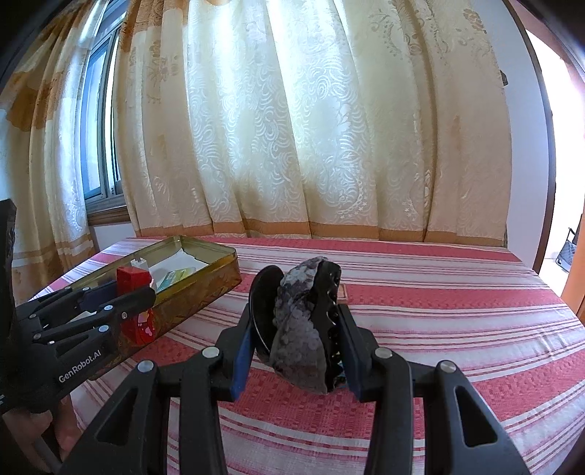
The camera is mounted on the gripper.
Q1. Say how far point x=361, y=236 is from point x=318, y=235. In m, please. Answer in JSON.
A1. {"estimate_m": 0.098}

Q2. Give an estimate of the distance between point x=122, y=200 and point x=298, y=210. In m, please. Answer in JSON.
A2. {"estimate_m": 0.748}

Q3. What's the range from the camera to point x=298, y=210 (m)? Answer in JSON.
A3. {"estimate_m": 0.477}

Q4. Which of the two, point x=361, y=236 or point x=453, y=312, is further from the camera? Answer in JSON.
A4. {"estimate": "point x=361, y=236"}

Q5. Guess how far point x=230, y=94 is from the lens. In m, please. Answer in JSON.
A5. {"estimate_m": 0.433}

